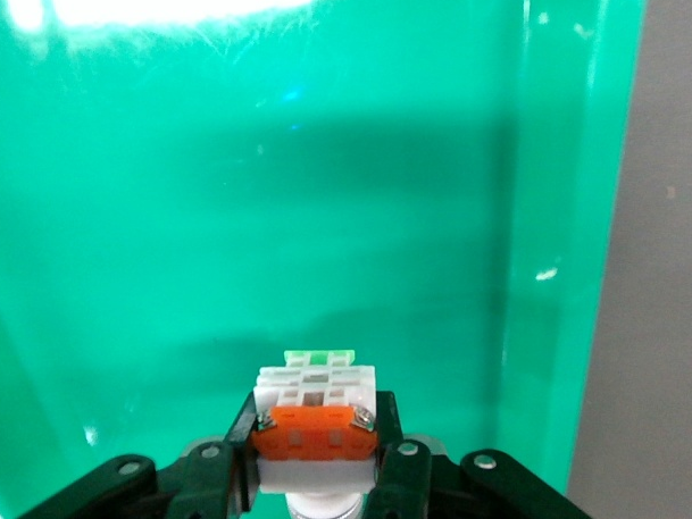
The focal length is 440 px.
please estimate depth for point <134, 140>
(Unit: centimetres) Use a full sentence.
Answer:
From where the picture was taken, point <134, 140> is about 16.0 cm away.
Find the real distance, not the image one, between point <507, 239> and point <672, 341>. (Unit: centimetres) Use a full sentence.
Answer:
The distance separating point <507, 239> and point <672, 341> is roughly 11.2 cm.
distance camera point <476, 110>
(Unit: centimetres) Use a full sentence.
Answer:
Seen from the camera, point <476, 110> lies at a depth of 16.5 cm.
